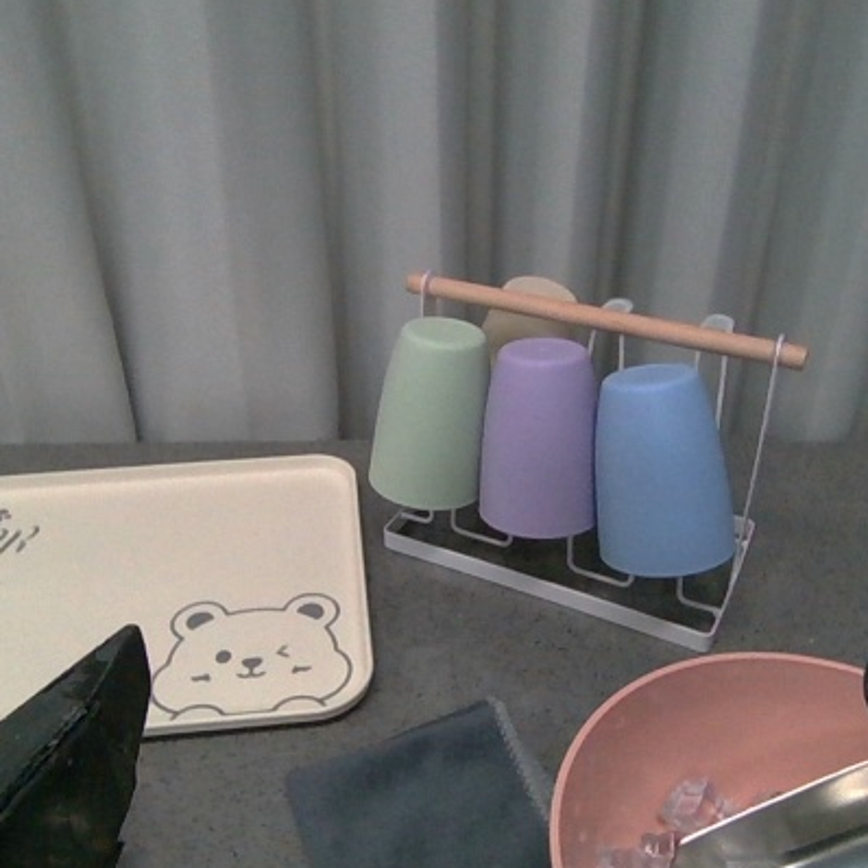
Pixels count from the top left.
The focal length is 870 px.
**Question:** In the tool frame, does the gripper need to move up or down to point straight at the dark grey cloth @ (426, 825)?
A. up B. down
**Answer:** B.

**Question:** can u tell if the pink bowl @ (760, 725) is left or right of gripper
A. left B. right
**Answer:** B.

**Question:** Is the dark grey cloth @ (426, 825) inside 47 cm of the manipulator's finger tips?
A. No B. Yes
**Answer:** B.

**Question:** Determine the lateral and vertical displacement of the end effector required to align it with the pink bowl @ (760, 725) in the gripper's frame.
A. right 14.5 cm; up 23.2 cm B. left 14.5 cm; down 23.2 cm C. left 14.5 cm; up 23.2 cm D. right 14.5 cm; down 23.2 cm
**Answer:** D.

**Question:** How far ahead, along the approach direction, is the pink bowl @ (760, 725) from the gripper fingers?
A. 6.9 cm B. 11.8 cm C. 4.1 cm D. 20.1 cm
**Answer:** D.

